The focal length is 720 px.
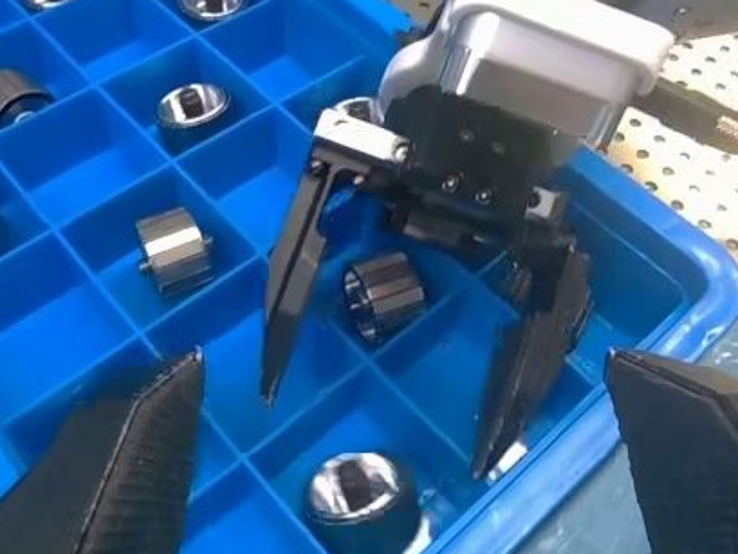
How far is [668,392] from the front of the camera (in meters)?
0.087

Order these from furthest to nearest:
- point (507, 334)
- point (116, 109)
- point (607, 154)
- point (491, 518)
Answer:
point (607, 154) → point (116, 109) → point (507, 334) → point (491, 518)

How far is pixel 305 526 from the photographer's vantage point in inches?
8.67

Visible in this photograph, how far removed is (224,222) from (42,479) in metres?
0.204

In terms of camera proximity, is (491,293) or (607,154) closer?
(491,293)

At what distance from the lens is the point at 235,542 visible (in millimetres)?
219

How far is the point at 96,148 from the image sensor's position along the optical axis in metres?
0.305

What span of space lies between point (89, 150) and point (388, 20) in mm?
142

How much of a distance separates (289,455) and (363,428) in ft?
0.092

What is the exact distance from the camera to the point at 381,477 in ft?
0.744

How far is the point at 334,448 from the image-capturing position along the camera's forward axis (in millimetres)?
240

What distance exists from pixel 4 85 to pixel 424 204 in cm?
20.2

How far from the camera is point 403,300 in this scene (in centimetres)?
25.6

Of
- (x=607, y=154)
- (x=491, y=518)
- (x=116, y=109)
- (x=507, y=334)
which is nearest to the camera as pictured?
(x=491, y=518)

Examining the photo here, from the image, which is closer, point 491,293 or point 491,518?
point 491,518

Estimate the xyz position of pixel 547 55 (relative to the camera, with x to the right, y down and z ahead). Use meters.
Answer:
(0.040, -0.050, 0.162)

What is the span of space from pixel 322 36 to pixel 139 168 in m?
0.105

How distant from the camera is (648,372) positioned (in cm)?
9.3

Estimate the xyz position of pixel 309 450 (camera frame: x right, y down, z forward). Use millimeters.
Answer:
(-21, 60, 240)

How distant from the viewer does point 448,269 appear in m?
0.266

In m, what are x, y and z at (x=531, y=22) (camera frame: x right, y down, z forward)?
(0.036, -0.056, 0.160)
